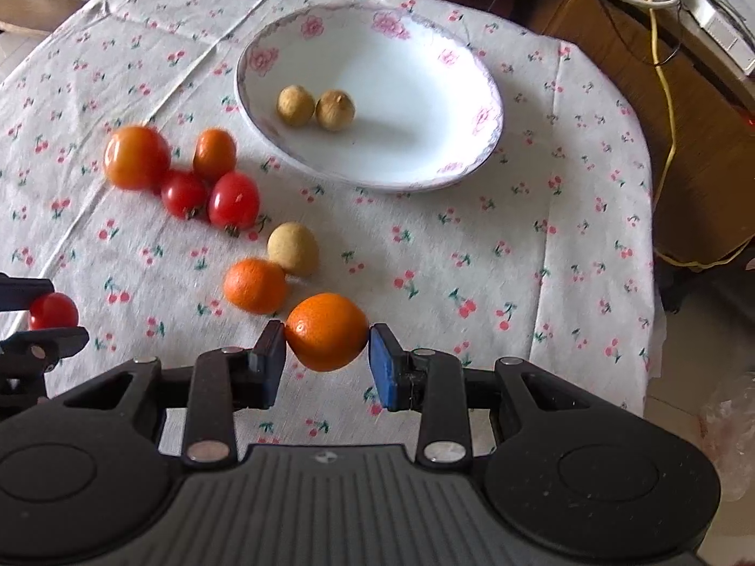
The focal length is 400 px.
1. Someone sees this photo reflected in a mirror. Which half, right or left, should they look at to find the red tomato near x=54, y=308?
Right
2. A point further along the ray from the red tomato near x=54, y=308 past the pale tan round fruit near x=294, y=250 lies on which side of the pale tan round fruit near x=294, y=250, right or left?
Right
3. With y measured upward from the image's bottom edge, which of the pale tan round fruit near x=294, y=250 or the large orange-red tomato near x=138, y=152 comes first when sorting by y ascending?
The pale tan round fruit
4. If a banner gradually covered the image from the top down, which of the large orange-red tomato near x=138, y=152 or the red tomato near x=54, y=308 would be hidden first?
The large orange-red tomato
5. To stop the large orange-red tomato near x=138, y=152 from being pushed sideways into the pale tan round fruit near x=294, y=250, which side of the large orange-red tomato near x=138, y=152 should a stopper go on, right or left, as the camera sees it?
Right
